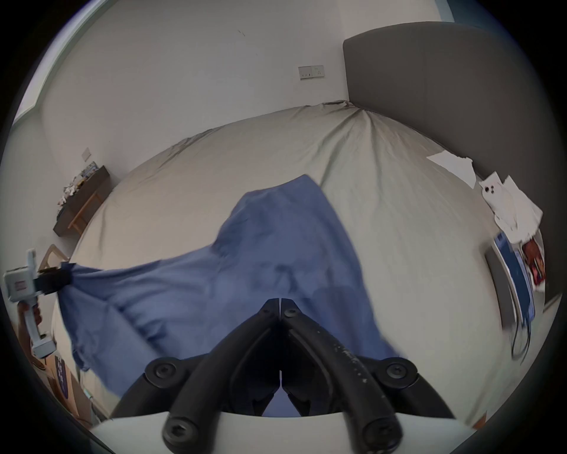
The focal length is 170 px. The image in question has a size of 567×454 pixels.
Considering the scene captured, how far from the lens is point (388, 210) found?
0.252 metres

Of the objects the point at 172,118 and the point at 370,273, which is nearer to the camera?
the point at 370,273

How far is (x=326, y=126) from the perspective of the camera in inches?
22.56

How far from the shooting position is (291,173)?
37.4 centimetres

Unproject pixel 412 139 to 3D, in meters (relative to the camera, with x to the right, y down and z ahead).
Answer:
(0.461, -0.316, 0.427)

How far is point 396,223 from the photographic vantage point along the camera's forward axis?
0.231 meters

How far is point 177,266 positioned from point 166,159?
0.905 m

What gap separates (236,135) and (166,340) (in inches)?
32.37

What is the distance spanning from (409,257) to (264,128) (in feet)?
2.548

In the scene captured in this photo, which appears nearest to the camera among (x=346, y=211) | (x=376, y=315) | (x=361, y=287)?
(x=376, y=315)

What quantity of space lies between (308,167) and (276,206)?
5.98 inches

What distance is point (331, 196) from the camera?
0.978 feet

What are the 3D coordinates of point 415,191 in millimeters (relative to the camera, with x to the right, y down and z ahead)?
(267, -72, 266)

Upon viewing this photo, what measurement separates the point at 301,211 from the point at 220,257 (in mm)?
151

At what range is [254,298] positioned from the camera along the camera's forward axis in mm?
195

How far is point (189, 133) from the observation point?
1003 mm

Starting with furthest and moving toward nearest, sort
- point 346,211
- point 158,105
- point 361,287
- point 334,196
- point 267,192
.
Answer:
point 158,105 → point 267,192 → point 334,196 → point 346,211 → point 361,287

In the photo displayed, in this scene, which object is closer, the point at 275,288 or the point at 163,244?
the point at 275,288

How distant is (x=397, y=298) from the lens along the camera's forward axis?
0.530 ft

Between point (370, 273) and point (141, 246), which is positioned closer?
point (370, 273)

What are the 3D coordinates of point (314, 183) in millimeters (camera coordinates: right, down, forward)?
(62, -89, 326)

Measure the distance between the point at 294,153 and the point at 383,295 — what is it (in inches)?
16.27

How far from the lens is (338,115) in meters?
0.681
